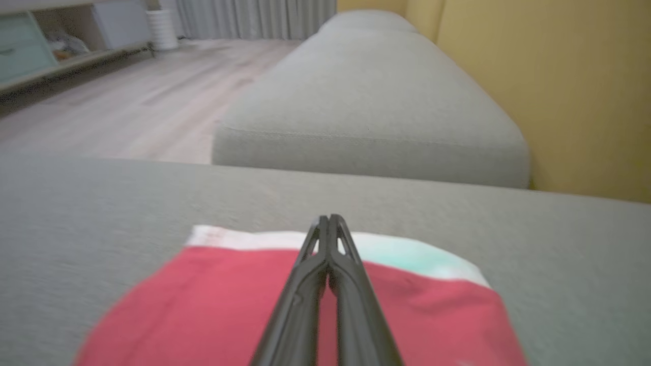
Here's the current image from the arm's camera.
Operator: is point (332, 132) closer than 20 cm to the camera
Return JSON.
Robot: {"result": false}
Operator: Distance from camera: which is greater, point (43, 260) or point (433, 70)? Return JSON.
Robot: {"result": "point (433, 70)"}
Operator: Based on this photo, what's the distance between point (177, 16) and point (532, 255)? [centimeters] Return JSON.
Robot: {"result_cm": 404.3}
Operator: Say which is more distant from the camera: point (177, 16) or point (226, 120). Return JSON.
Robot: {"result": "point (177, 16)"}
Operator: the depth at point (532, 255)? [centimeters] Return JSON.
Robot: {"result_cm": 16.8}
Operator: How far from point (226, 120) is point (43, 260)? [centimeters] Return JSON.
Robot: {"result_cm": 33.8}
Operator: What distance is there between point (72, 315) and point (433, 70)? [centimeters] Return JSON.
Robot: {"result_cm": 72.3}
